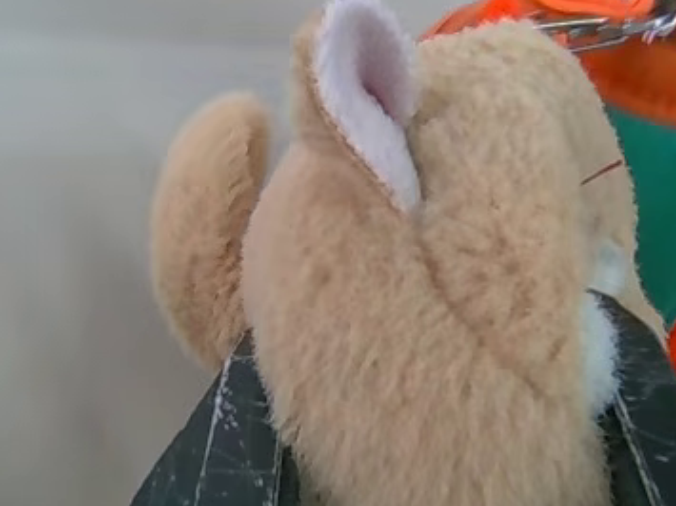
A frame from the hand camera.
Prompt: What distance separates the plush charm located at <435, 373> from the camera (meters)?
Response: Somewhere near 0.07 meters.

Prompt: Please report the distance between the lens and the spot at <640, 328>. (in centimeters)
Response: 8 centimeters.

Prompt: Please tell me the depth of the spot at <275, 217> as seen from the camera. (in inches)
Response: Around 3 inches.

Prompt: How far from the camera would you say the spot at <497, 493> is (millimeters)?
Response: Roughly 63 millimeters from the viewpoint.

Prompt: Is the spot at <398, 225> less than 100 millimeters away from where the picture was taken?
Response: yes

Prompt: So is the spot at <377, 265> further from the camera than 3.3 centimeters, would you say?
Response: yes

